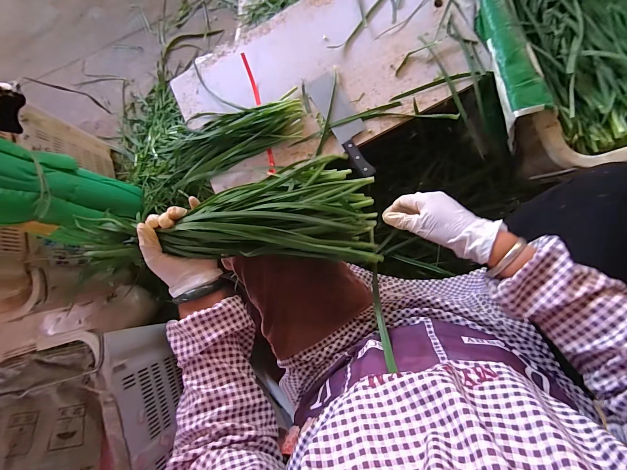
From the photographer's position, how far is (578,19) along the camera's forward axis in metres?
0.621

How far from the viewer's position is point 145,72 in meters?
1.145

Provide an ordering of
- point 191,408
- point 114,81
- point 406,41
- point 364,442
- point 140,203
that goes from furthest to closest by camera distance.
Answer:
point 114,81 → point 140,203 → point 406,41 → point 191,408 → point 364,442

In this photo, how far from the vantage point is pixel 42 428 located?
2.132ft

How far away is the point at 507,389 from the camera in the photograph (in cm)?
26.5

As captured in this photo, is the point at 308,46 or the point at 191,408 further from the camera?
the point at 308,46

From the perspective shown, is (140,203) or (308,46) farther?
(140,203)

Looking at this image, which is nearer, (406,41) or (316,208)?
(316,208)

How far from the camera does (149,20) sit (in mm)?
1170

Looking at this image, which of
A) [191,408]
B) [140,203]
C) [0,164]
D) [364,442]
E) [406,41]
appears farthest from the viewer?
[140,203]

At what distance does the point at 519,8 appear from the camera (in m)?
0.670

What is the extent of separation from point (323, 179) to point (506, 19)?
48.3 cm

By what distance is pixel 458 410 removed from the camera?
0.236 m

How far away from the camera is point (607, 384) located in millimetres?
301

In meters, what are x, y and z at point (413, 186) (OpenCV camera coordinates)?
(0.247, -0.121, 0.725)

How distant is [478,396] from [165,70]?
4.498ft

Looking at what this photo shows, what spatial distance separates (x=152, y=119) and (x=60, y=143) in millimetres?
271

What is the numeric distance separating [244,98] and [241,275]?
0.457 m

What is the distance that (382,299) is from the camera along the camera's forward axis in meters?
0.547

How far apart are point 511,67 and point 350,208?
41.3 centimetres

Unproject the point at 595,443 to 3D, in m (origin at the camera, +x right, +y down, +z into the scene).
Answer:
(0.216, 0.160, 0.225)

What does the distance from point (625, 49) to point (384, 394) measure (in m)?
0.842

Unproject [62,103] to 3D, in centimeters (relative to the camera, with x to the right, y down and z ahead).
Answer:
(-101.3, -53.2, 118.5)
